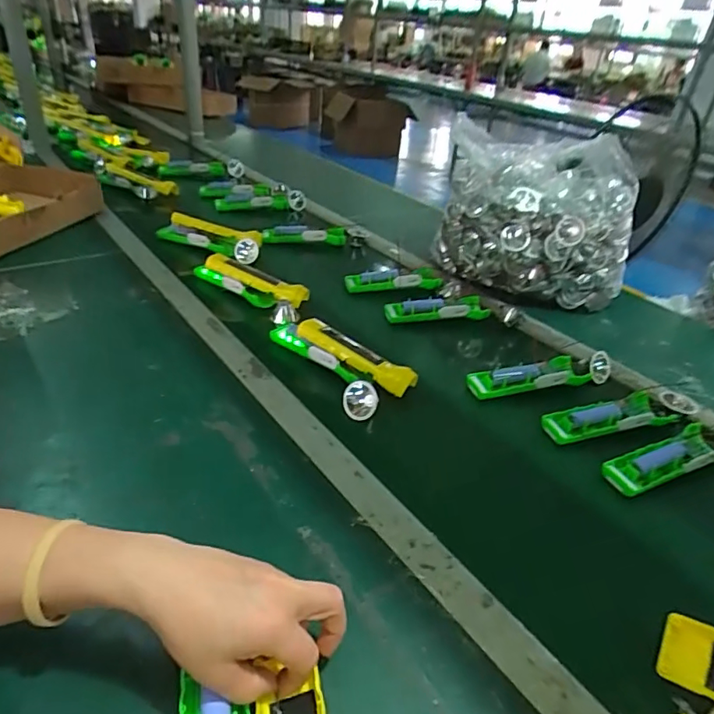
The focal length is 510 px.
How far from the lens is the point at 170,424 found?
1.815ft

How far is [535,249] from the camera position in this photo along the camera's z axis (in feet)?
2.686

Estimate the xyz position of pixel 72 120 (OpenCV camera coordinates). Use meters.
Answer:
(-0.989, -0.821, 1.779)

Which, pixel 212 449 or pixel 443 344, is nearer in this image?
pixel 212 449

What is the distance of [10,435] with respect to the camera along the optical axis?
54.7 cm

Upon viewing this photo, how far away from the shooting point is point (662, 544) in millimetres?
509

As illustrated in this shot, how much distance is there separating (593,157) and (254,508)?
800mm

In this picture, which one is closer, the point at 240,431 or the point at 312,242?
the point at 240,431

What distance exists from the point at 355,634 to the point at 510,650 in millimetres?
115

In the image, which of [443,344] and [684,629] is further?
[443,344]

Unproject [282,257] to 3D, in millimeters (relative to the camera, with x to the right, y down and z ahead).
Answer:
(-150, -200, 1030)

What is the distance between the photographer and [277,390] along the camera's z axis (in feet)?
2.027

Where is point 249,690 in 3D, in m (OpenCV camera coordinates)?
(-0.066, 0.203, 0.312)

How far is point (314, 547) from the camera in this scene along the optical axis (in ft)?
1.448

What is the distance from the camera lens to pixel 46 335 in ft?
2.262

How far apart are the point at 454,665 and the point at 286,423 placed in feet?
0.952

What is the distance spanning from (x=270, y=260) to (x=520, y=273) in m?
0.481

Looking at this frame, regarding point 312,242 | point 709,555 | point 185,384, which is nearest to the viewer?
point 709,555

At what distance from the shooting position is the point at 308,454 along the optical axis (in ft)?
1.741

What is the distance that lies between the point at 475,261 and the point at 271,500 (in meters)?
0.571

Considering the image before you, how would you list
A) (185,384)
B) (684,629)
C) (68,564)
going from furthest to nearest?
(185,384), (684,629), (68,564)

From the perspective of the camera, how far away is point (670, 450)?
0.549 meters

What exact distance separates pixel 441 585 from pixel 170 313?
52.1 centimetres
